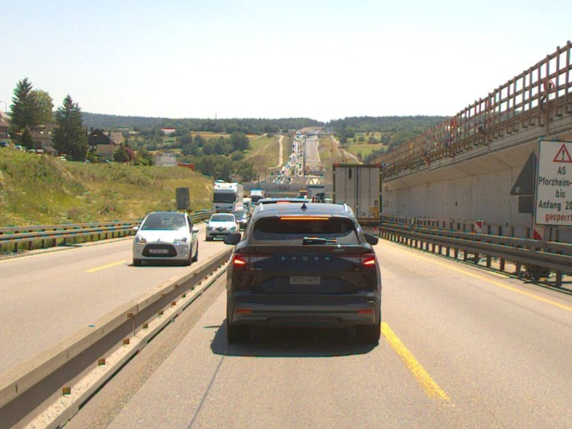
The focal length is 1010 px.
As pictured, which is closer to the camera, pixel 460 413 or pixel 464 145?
pixel 460 413

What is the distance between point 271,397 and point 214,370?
146 cm

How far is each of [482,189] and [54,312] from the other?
37.3m

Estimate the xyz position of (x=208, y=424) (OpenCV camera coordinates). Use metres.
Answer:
(-0.57, 1.46, 7.42)

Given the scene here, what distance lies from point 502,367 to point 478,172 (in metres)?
42.2

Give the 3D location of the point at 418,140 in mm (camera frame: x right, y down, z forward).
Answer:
(8900, -4759, 67788)

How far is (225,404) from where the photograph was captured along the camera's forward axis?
8051 mm

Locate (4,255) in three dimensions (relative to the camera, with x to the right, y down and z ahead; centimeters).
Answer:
(-938, 130, 3397)

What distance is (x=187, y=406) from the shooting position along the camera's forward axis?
7.97 metres

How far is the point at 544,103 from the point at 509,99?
16.6ft

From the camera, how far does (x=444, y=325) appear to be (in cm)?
1390

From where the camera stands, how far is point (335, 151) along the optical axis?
5323 centimetres

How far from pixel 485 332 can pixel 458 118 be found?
39271 mm

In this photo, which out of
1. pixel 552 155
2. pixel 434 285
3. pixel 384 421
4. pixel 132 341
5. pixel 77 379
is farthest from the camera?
pixel 552 155

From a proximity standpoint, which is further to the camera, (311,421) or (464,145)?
(464,145)

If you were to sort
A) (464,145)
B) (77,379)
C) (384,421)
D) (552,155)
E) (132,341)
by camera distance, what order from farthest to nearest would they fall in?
(464,145) > (552,155) > (132,341) > (77,379) > (384,421)

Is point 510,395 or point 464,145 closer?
point 510,395

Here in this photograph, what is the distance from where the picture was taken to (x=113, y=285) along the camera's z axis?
21114 mm

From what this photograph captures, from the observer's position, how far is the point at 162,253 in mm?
30246

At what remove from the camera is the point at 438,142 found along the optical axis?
191ft

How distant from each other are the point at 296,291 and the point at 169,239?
1942 cm

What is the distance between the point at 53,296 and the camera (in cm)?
1825

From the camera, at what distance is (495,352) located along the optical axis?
11095 mm
